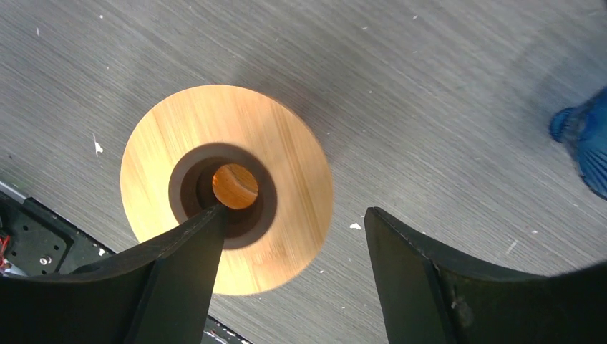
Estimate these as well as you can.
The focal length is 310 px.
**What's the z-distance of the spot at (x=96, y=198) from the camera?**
337 mm

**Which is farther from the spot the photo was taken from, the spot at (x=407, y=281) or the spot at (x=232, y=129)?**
The spot at (x=232, y=129)

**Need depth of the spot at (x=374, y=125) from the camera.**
287 mm

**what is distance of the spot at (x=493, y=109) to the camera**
273 mm

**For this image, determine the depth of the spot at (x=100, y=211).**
341 mm

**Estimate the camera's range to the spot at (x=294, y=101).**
289 mm

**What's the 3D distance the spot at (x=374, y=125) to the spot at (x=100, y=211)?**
307 mm

